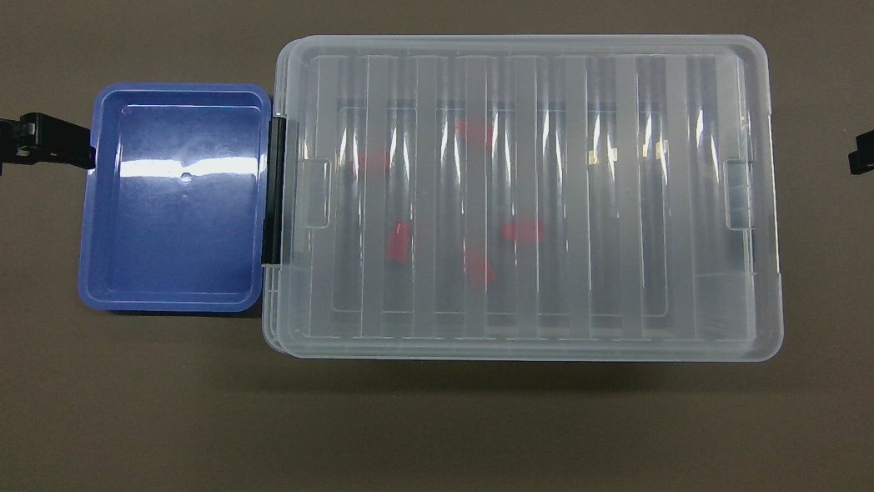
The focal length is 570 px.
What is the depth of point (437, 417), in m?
0.818
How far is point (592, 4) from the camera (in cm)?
89.0
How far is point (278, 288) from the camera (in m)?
0.671
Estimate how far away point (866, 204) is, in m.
0.846
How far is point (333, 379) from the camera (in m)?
0.832
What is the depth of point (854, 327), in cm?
83.8
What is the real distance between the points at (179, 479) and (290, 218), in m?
0.439
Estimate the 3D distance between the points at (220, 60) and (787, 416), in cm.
99.2
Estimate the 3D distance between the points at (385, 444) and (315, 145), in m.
0.435
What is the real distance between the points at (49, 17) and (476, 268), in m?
0.782
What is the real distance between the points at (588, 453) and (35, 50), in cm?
103.2
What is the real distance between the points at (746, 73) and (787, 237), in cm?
29.5
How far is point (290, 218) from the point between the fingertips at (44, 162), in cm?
24.4
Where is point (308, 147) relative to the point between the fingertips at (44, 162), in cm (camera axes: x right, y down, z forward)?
21.0, -3.2, 16.6
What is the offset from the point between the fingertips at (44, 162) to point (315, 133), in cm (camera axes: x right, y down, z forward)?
22.1, -4.8, 15.7
